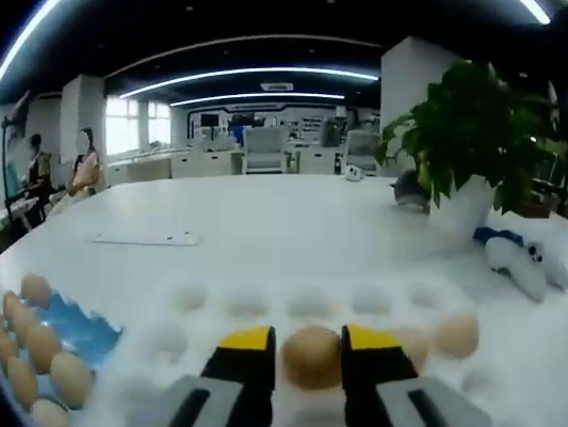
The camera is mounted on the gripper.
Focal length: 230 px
depth from camera for the potted plant located at (466, 135)
[A] 0.32 m
[B] 0.10 m
[C] 0.14 m
[D] 0.22 m

D

What's the distance from my viewpoint to the brown egg located at (311, 356)?
[A] 0.10 m
[B] 0.20 m

A

Work out how far point (120, 277) is from the camera's viewpoint.
[A] 0.23 m
[B] 0.11 m
[C] 0.05 m
[D] 0.02 m

A

